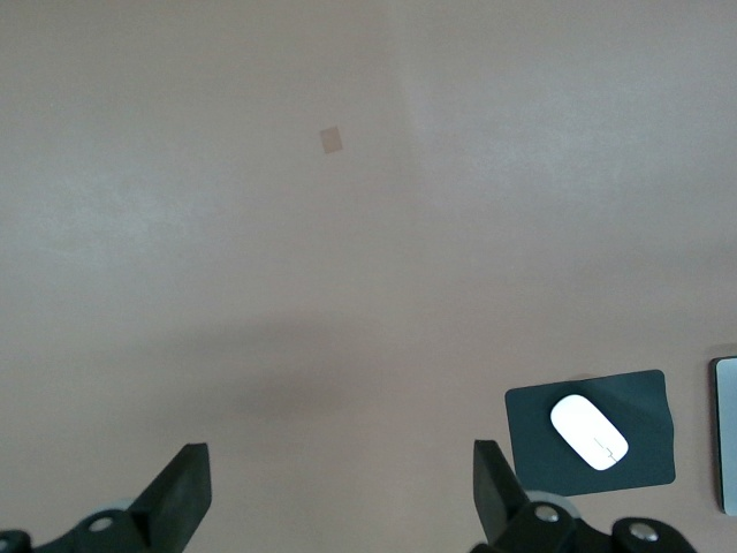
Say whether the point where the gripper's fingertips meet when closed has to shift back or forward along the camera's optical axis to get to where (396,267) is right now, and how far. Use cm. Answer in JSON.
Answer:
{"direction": "forward", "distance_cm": 41.4}

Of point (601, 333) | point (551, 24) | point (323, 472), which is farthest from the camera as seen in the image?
point (323, 472)

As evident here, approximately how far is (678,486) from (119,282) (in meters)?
0.804

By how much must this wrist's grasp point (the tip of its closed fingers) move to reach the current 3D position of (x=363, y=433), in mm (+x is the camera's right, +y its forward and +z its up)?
(-2, 446, -146)

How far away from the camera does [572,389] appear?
58.4 centimetres

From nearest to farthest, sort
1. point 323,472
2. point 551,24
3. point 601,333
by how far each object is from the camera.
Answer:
1. point 551,24
2. point 601,333
3. point 323,472

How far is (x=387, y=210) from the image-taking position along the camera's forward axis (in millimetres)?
570

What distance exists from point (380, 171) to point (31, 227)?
0.481 m

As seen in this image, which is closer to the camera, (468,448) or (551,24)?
(551,24)

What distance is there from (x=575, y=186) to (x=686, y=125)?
0.147 meters

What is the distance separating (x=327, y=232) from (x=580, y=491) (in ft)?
1.605

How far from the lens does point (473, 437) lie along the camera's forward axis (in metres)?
0.601

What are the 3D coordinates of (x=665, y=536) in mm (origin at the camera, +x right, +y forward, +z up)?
(61, 92, -53)

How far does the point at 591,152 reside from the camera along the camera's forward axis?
0.546 meters

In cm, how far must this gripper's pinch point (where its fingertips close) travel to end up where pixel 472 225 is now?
44.5

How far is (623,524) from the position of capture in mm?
99

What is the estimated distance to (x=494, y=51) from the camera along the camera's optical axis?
53.7 cm

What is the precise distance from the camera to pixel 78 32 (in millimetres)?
565

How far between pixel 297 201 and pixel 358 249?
100 millimetres

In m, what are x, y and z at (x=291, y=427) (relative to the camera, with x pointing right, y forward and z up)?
(-0.111, 0.615, -0.202)

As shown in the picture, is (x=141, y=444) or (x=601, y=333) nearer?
(x=601, y=333)

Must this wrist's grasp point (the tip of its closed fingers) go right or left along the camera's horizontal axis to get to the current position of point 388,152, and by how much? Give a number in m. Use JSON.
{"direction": "right", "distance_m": 0.031}

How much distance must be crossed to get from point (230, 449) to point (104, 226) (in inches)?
13.85

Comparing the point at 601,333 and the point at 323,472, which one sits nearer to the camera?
the point at 601,333

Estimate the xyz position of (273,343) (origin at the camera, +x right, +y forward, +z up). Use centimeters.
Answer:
(-13.3, 60.1, -8.4)

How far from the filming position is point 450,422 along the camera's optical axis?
0.600m

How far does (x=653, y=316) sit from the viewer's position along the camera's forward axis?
0.566 metres
